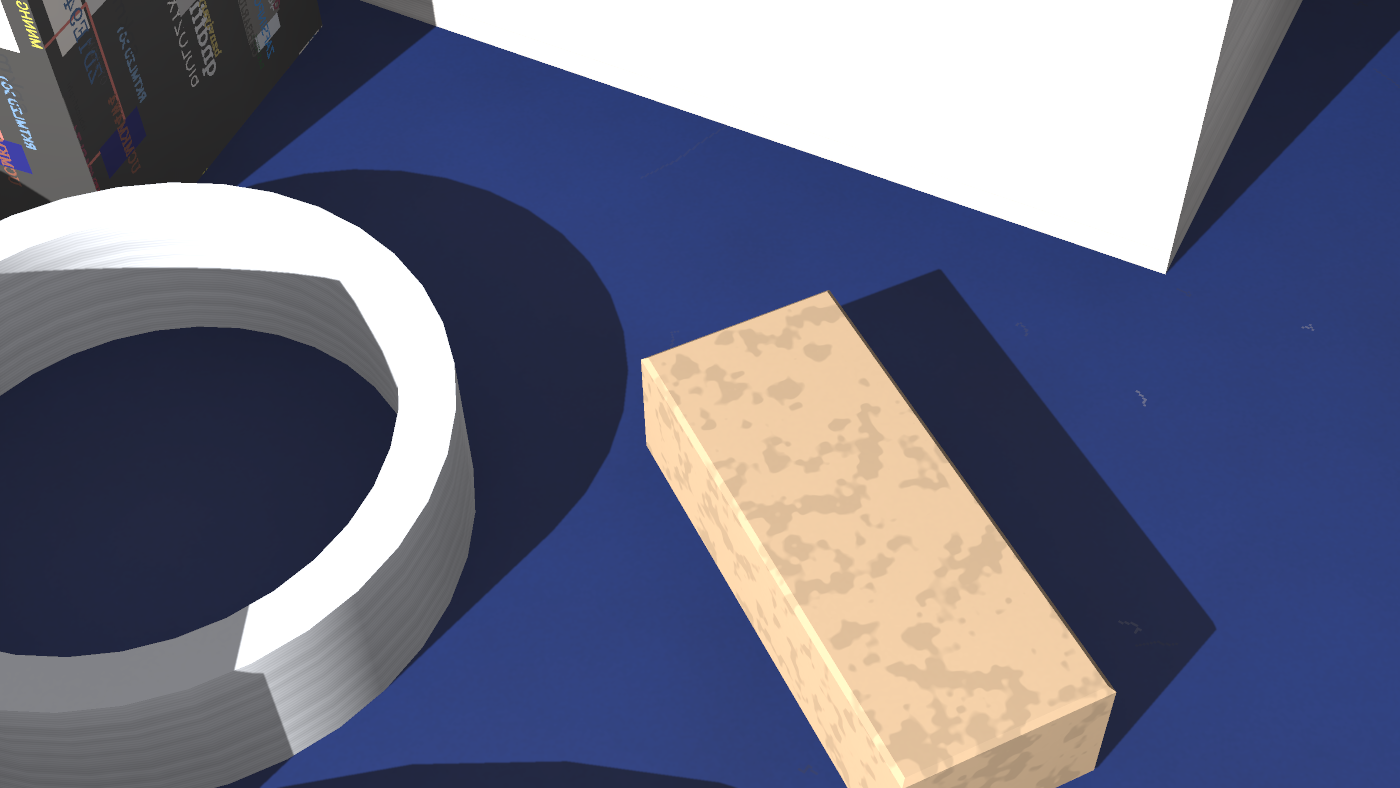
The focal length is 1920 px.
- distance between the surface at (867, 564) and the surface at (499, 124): 124 millimeters
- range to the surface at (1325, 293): 304 millimeters
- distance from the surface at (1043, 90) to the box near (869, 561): 87 millimeters
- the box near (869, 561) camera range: 247 millimeters
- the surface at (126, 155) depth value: 302 millimeters
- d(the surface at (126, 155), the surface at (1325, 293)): 191 millimeters
